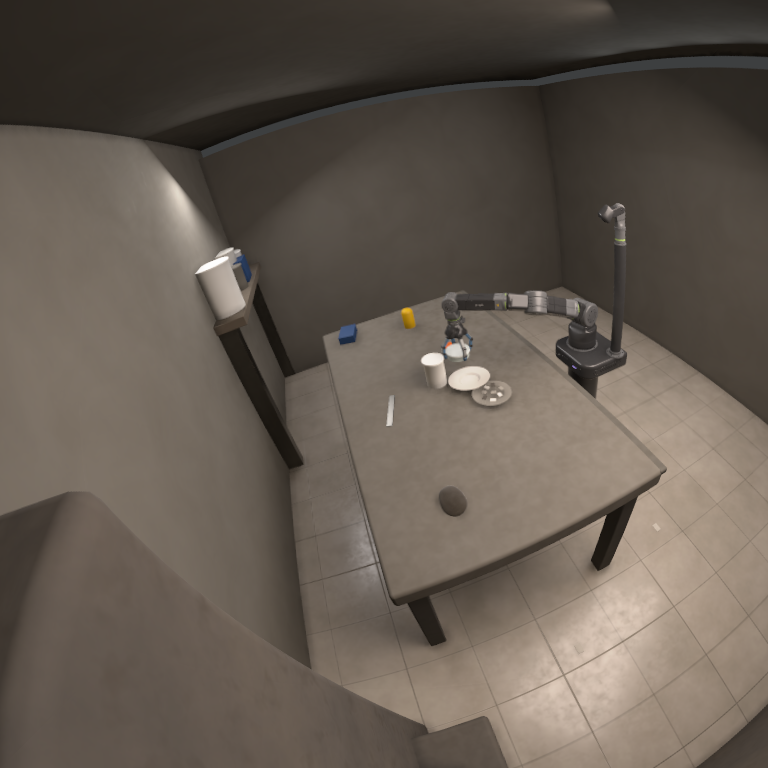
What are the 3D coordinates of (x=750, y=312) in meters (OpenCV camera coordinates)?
(2.474, -0.483, 1.760)

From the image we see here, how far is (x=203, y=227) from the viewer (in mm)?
2410

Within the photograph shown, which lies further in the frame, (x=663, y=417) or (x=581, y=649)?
(x=663, y=417)

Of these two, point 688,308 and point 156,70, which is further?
point 688,308

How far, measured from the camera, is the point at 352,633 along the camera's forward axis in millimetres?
1668

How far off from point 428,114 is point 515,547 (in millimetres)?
3430

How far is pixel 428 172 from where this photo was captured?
125.12 inches

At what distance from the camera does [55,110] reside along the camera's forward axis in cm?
63.8

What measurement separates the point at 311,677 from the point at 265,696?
0.179 meters

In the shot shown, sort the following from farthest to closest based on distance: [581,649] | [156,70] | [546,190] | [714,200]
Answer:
[546,190] → [714,200] → [581,649] → [156,70]

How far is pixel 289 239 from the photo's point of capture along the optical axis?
3228mm

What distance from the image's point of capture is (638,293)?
2.906m

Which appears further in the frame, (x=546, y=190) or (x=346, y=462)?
(x=546, y=190)

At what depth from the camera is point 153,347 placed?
1.292 m

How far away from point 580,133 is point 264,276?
322.4 centimetres

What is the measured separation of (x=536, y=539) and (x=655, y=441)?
1662 mm

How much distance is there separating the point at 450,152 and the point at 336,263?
1506 mm

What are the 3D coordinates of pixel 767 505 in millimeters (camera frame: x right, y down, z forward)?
(2254, 714, 1402)

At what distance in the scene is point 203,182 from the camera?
268.2 centimetres

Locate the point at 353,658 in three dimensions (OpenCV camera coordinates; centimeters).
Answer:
(-14.8, 132.9, 155.2)

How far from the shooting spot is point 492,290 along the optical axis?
3.962 m

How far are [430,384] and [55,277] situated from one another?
5.105ft

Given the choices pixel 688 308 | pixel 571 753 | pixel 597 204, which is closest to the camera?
pixel 571 753
